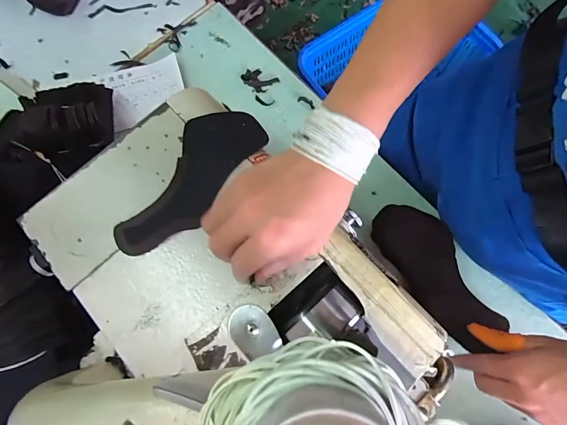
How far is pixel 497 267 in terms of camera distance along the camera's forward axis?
1.181 ft

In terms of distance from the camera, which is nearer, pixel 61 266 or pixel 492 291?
pixel 61 266

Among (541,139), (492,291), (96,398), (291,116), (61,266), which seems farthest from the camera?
(291,116)

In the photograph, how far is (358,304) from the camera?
0.975ft

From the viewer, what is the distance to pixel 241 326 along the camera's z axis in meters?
0.293

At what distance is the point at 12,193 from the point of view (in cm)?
39.0

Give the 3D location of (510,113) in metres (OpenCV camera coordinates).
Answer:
(0.199, -0.087, 0.303)

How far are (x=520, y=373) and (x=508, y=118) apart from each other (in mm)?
222

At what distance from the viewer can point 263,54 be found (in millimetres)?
517

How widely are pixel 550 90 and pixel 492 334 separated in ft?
0.746

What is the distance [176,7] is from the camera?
531 millimetres

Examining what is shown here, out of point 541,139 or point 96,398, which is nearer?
point 96,398

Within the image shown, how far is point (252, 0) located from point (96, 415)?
98.5 cm

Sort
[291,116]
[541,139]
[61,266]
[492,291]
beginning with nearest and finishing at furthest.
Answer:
[541,139], [61,266], [492,291], [291,116]

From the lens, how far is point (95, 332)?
29.9cm

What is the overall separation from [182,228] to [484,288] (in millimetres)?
362

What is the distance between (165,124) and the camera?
34.1 cm

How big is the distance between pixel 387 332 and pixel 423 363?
3.6 cm

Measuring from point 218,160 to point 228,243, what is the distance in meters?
0.102

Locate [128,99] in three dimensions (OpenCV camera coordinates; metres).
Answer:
(-0.229, -0.167, 0.510)

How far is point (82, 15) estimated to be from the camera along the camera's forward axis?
532 mm

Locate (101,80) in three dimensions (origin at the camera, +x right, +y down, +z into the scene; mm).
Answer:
(-268, -195, 509)

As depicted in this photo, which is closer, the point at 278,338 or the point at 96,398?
the point at 96,398
